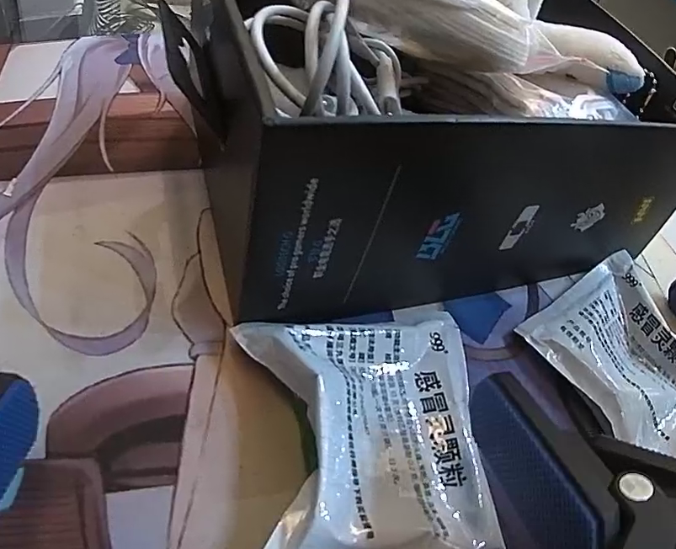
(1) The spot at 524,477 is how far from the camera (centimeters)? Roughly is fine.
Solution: approx. 10 centimeters
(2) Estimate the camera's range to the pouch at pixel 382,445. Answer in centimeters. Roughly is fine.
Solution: approx. 13 centimeters
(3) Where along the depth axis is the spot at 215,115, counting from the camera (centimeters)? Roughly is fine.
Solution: approx. 13 centimeters
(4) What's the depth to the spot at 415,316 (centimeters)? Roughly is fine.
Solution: approx. 16 centimeters
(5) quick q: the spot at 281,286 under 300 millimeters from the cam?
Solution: yes
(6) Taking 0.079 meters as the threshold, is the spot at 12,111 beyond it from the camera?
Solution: yes
